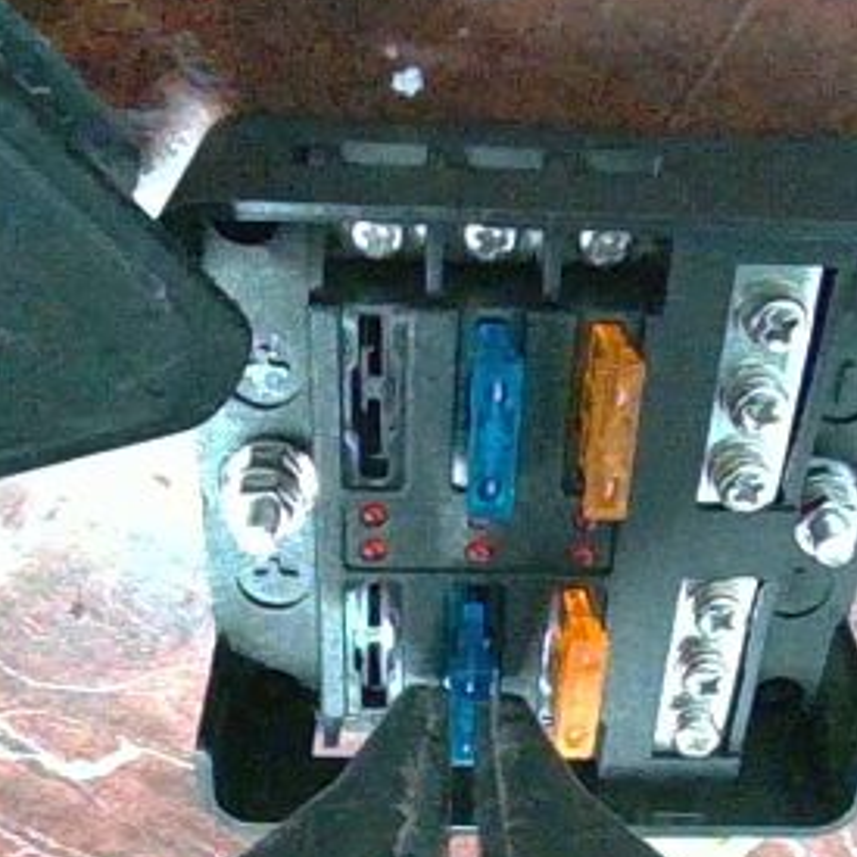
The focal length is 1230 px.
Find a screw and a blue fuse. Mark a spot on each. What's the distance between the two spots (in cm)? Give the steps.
Screw: at (737, 465), depth: about 13.5 cm
Blue fuse: at (497, 397), depth: about 12.4 cm
Offset across the image: about 2.7 cm
Depth offset = 13.5 - 12.4 = 1.1 cm
Distance = sqrt(offset across the image^2 + depth offset^2) = sqrt(2.7^2 + 1.1^2) = 2.9 cm
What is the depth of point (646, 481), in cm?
13.8
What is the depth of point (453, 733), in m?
0.12
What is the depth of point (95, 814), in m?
0.20
